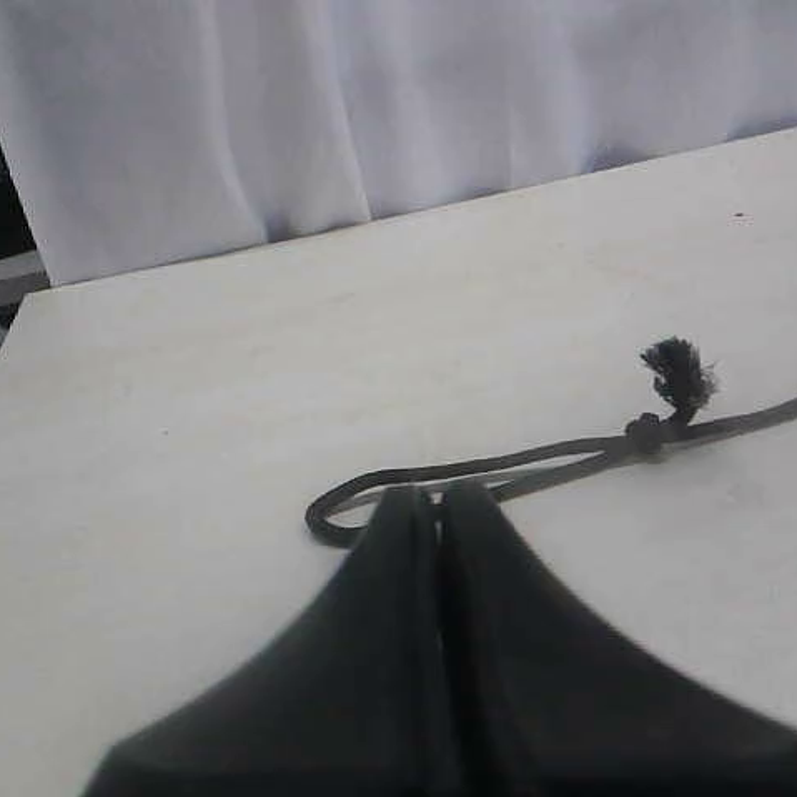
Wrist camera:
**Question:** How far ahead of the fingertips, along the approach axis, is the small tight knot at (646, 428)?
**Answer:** Approximately 0.273 meters.

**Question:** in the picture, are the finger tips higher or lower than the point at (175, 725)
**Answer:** Higher.

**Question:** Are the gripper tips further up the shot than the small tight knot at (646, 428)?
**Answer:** No.

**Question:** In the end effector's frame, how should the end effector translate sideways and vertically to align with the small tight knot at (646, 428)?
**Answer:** 0.106 meters to the right; 0.104 meters down.

